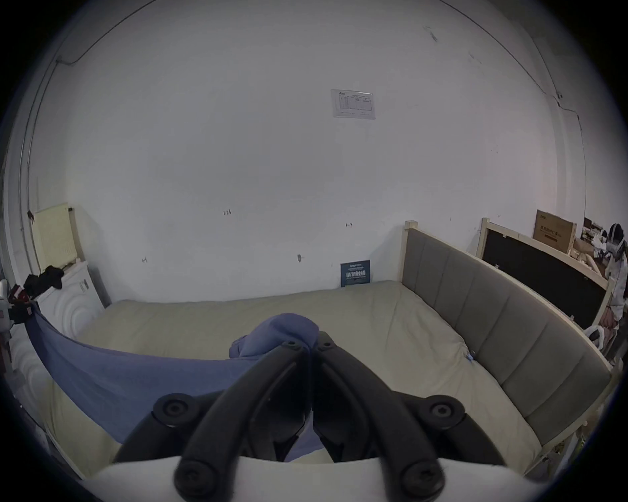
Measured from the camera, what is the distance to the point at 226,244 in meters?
0.91

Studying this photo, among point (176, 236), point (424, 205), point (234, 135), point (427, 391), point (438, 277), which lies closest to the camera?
point (427, 391)

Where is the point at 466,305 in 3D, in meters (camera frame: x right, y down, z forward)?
(0.547, 0.195, 0.517)

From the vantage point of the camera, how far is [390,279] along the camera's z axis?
1.11 metres

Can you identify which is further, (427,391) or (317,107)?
(317,107)

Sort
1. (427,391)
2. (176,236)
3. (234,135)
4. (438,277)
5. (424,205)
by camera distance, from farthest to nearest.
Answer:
1. (424,205)
2. (176,236)
3. (234,135)
4. (438,277)
5. (427,391)

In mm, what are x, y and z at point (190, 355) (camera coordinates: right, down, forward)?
(-481, 407, 564)

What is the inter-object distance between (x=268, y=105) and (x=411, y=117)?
2.529 ft

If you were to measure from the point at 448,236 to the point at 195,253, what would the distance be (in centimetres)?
157.6

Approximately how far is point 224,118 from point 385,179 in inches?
34.35

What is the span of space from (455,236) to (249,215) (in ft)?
4.39

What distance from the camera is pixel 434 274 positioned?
0.72 metres

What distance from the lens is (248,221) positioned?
0.89m

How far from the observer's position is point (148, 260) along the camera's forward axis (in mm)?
860

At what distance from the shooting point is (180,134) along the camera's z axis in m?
0.68

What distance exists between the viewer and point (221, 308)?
2.865ft

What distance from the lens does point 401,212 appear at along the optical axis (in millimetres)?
982

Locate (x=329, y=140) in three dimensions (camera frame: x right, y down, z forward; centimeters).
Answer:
(7.4, -53.4, 81.2)

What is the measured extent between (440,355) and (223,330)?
2.808 feet

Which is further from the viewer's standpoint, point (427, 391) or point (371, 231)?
point (371, 231)

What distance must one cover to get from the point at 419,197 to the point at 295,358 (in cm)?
114.4

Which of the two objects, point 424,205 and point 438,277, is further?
point 424,205

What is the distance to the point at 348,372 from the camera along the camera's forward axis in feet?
0.22
